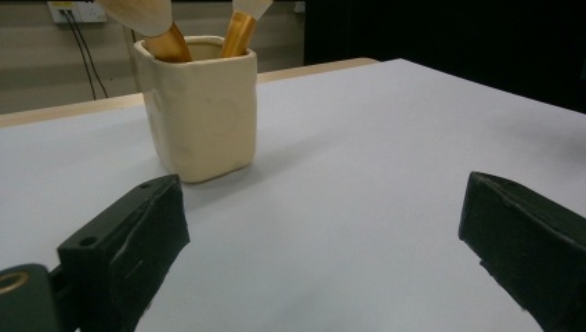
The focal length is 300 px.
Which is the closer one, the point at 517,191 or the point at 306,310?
the point at 517,191

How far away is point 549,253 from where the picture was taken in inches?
2.52

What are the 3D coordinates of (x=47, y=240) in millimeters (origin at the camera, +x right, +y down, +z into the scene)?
(-172, 52, 208)

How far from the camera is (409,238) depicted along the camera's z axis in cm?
23.5

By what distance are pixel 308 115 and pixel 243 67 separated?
183 mm

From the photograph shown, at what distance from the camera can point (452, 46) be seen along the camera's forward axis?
41.84 inches

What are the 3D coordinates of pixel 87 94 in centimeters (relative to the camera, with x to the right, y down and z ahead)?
(-86.2, -29.8, 124.6)

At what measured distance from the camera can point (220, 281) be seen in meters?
0.19

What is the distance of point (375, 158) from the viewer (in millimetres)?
331

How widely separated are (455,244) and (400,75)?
44.2 centimetres

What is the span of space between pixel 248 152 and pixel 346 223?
11.2cm

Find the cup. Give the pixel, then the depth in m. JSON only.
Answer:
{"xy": [201, 111], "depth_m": 0.229}

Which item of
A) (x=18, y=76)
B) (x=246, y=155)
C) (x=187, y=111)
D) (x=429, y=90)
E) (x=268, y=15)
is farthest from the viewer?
(x=268, y=15)

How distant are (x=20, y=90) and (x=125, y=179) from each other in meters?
1.23

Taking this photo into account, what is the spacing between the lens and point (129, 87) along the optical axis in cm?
134.7

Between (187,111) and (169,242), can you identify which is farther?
(187,111)

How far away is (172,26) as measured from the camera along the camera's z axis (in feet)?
0.64

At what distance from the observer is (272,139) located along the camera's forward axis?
34.9cm
